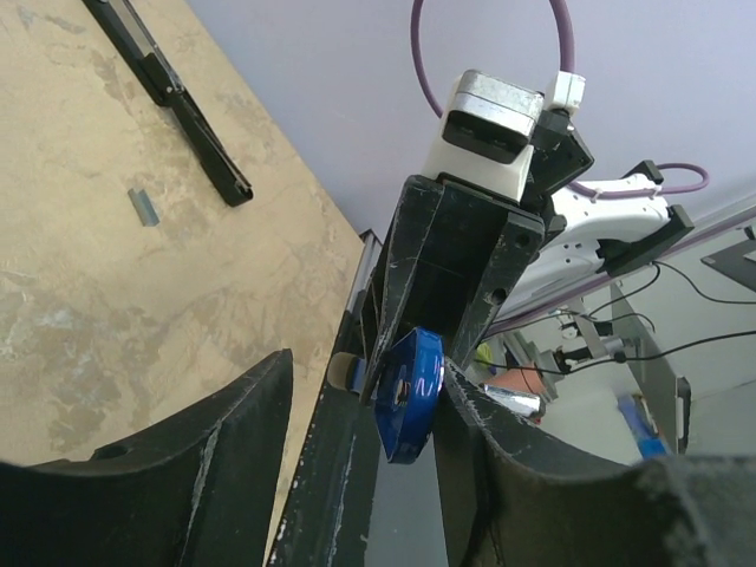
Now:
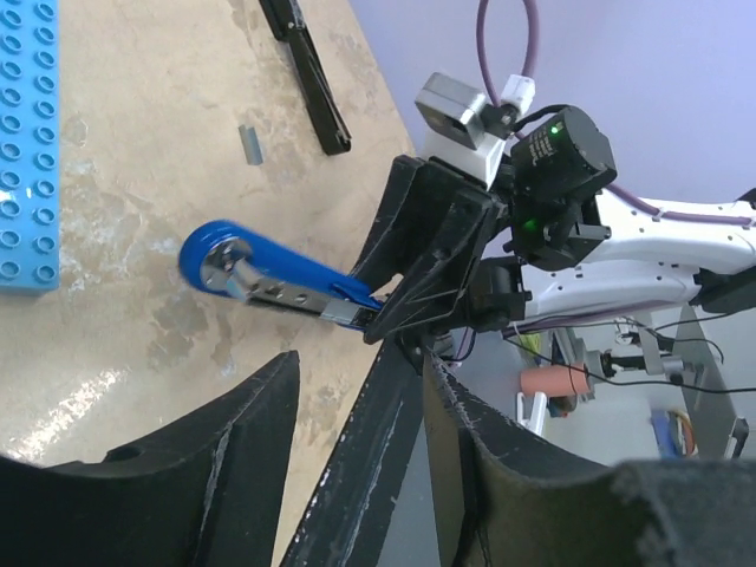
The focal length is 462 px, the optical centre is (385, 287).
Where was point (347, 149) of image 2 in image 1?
[250, 197]
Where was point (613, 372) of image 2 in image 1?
[568, 367]
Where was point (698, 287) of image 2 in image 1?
[602, 260]
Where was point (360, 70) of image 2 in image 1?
[254, 124]
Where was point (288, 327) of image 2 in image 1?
[214, 381]
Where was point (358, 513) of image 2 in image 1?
[326, 560]
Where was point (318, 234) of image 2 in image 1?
[233, 284]
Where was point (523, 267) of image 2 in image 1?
hidden
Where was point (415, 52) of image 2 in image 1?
[305, 100]
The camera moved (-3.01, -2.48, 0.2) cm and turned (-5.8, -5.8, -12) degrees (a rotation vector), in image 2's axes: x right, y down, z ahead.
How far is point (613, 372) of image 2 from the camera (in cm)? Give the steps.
In image 1: (568, 367)
Lens distortion: small
Corrected for the turn = (568, 367) rotated by (5.8, 5.8, 12) degrees = (604, 364)
Disparity in x = 604 − 613 = -9 px, too small to triangulate
Depth by eye ≈ 148.8 cm
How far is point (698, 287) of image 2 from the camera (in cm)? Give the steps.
In image 1: (602, 260)
Lens distortion: small
Corrected for the turn = (602, 260) rotated by (5.8, 5.8, 12) degrees = (669, 264)
Disparity in x = 669 − 698 = -29 px
Pixels from centre = 669 − 385 = 284 px
Depth = (focal length × move right − pixels from centre × move ahead) / disparity = (462 × (-3.01) − 284 × 0.2) / (-29) = (-1390.62 − 56.8) / (-29) = -1447.42 / (-29) = 49.9 cm
